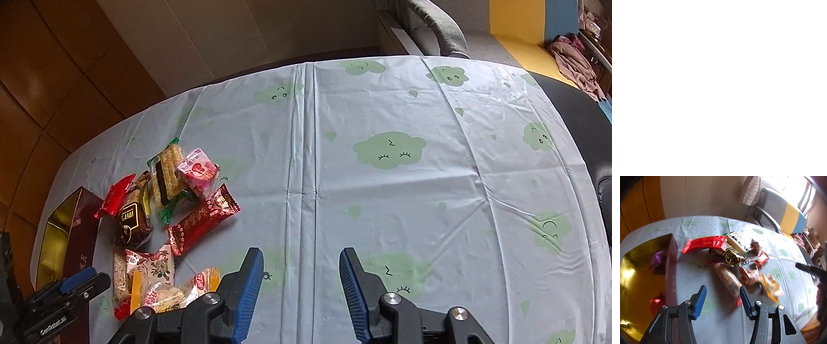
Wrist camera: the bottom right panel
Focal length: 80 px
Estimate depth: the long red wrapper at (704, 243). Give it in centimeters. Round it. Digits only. 19
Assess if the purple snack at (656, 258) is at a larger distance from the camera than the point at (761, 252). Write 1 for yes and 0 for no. 0
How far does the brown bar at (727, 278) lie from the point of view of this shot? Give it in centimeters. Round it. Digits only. 16
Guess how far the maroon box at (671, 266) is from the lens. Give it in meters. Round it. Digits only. 0.15
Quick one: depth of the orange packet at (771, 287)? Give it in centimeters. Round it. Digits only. 15
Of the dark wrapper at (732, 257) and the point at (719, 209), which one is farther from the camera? point at (719, 209)
